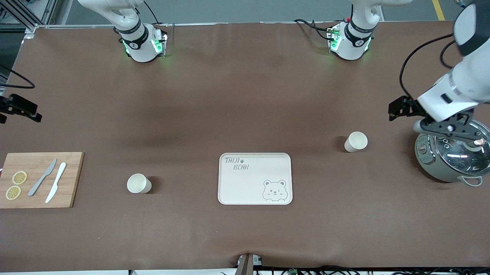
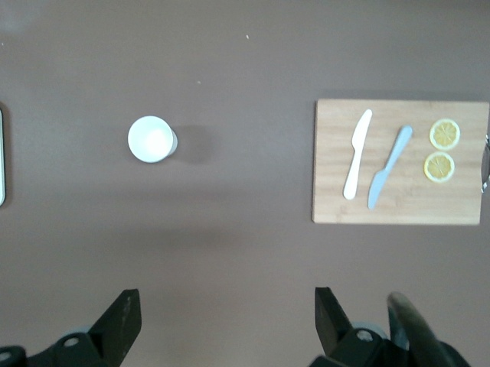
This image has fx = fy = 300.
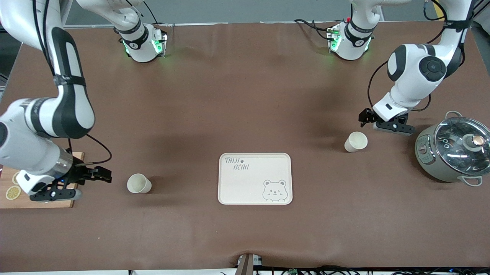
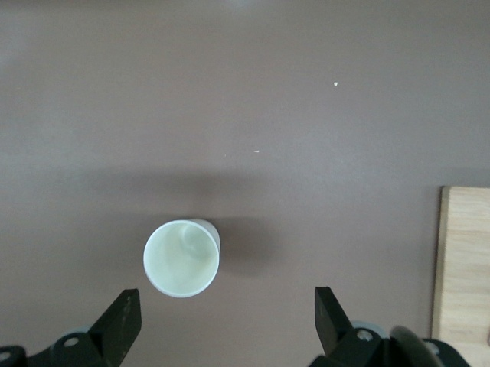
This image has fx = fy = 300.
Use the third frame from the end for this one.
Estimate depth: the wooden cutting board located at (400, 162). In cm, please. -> Roughly 57.3 centimeters from the viewpoint.
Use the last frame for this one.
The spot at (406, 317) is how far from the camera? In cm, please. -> Roughly 36.2 centimeters from the viewpoint.
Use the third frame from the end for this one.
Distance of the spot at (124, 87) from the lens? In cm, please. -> I'd say 57.4 centimeters.
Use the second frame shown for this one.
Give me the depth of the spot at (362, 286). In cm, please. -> Somewhere near 60.5 centimeters.
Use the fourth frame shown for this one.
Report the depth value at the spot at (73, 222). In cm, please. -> Depth: 37.8 centimeters.
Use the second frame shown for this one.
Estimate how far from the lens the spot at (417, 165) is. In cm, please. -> Approximately 57.4 centimeters.
